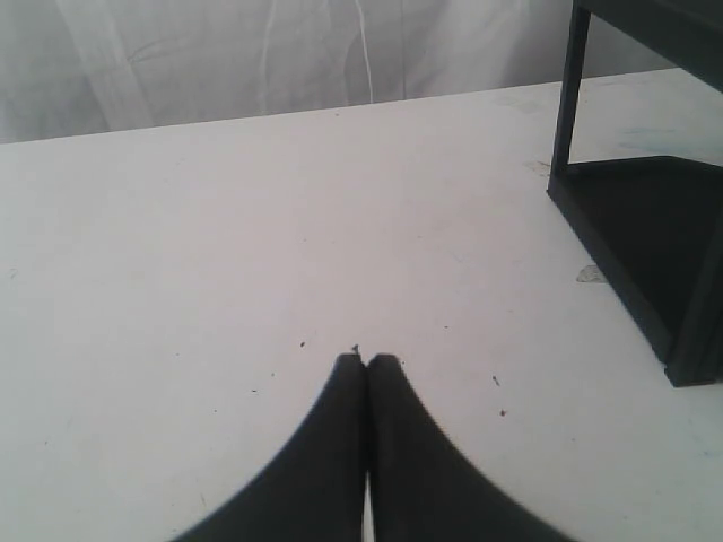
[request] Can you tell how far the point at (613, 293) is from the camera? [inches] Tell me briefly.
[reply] Maybe 16.3 inches.
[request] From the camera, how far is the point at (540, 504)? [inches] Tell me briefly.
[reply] I'd say 10.9 inches.
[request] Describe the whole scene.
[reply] A mostly bare, pale surface with small dark specks and marks fills most of the view, with a light grey, wrinkled backdrop behind it. A black frame-like structure with a dark base stands on the right. A dark, tapered shape with a line down its middle, likely the gripper, comes up from the bottom edge.
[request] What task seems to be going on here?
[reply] No clear task can be seen, as the gripper is just over a bare surface.
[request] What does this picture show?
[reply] It shows a nearly empty pale surface with a black rack-like structure at the right and a dark gripper at the bottom.
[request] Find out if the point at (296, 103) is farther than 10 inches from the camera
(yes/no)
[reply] yes
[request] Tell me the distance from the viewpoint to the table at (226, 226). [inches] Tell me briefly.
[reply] It's 21.3 inches away.
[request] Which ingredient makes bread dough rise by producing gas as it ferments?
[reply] Yeast
